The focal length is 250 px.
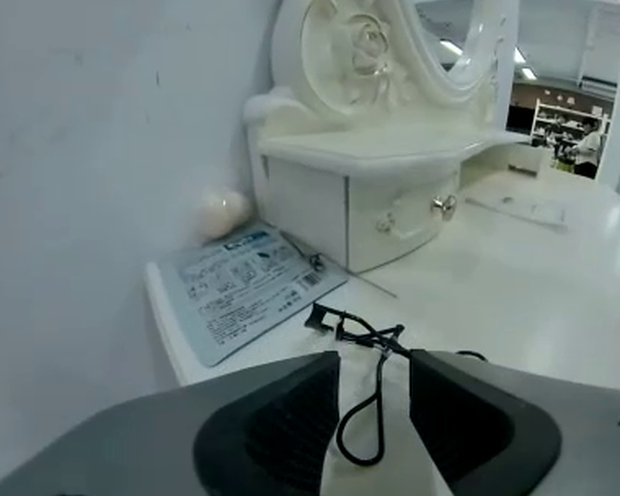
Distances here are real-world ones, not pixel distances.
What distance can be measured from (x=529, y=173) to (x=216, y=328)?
2.223 ft

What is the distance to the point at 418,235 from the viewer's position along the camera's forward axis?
0.199 meters

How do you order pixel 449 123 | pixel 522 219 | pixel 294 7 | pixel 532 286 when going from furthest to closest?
pixel 449 123, pixel 522 219, pixel 294 7, pixel 532 286

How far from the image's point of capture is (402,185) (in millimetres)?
169

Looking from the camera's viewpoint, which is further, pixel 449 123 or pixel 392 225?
pixel 449 123

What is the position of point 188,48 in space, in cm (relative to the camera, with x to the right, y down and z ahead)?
(-11.6, -16.7, 17.5)

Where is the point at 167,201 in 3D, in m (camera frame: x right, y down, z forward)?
(-0.129, -0.039, 0.214)

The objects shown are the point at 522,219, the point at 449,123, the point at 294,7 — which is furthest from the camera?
the point at 449,123

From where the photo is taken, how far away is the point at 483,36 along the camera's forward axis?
37.1 cm

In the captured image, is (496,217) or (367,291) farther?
(496,217)

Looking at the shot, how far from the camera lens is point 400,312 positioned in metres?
0.149

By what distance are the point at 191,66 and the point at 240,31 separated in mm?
59

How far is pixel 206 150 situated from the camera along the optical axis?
0.221m

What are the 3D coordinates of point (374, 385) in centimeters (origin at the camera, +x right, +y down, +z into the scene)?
(3.0, 7.2, 11.7)

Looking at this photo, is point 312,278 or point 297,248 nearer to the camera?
point 312,278

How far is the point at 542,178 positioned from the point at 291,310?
2.039 ft

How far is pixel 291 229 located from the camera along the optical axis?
229mm

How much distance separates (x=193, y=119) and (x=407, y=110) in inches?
10.90

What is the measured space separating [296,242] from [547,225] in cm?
30.6

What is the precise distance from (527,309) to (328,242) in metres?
0.157

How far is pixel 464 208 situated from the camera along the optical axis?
0.903 ft

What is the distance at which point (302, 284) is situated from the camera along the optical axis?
180 mm

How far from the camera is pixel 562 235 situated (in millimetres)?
195
